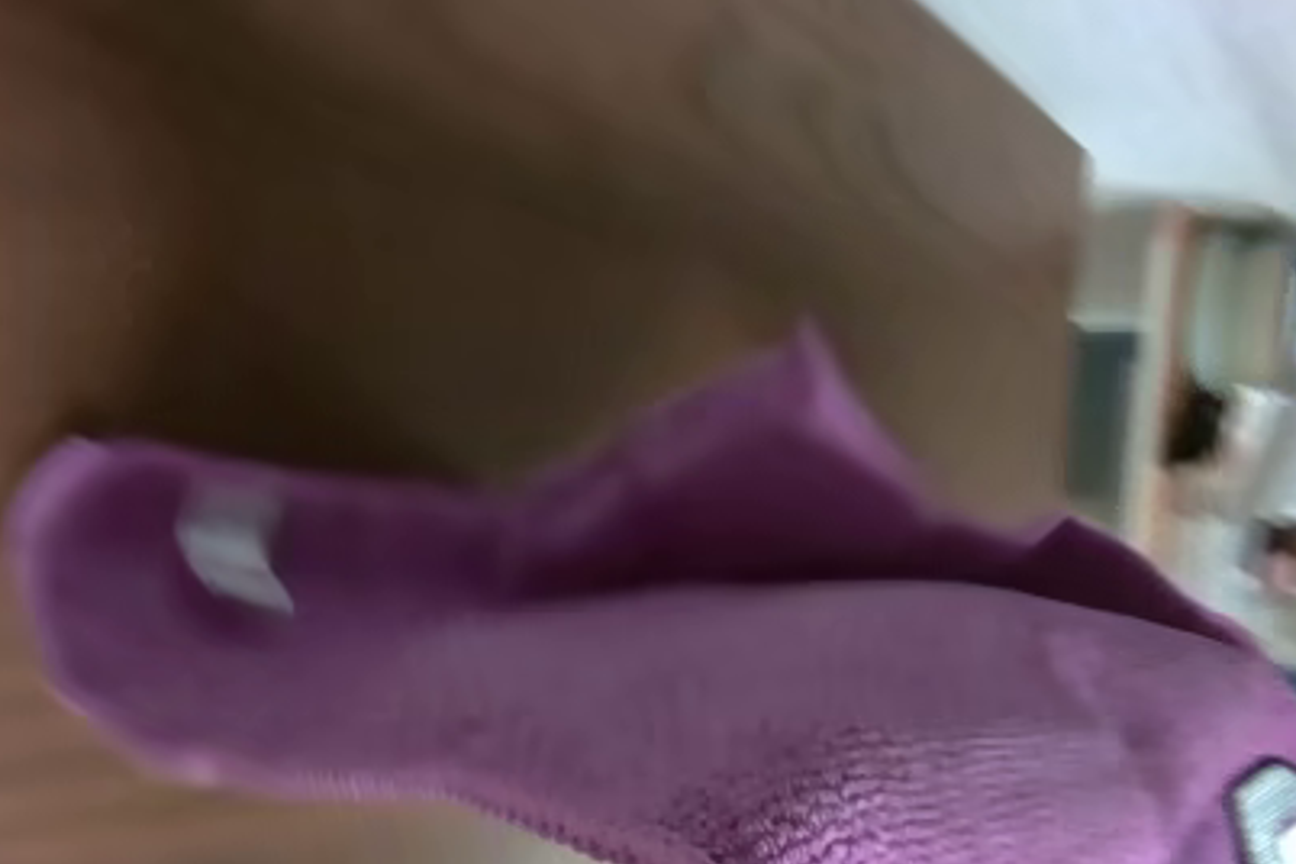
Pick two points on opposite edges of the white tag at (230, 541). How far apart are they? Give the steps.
Actual span ~ 2.8 cm
Endpoints: (224, 489), (238, 598)
Span in pixels = sqrt((238 - 224)**2 + (598 - 489)**2) = 110 px
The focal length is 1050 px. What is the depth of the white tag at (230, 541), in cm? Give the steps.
Distance from the camera = focal length * actual span / span in pixels = 1050 * 2.8 / 110 = 26.7 cm
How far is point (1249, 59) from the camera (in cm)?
70.8
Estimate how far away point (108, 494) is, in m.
0.24
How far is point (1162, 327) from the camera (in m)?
1.13
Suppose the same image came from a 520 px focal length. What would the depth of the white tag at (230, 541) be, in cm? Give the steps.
Distance from the camera = focal length * actual span / span in pixels = 520 * 2.8 / 110 = 13.2 cm
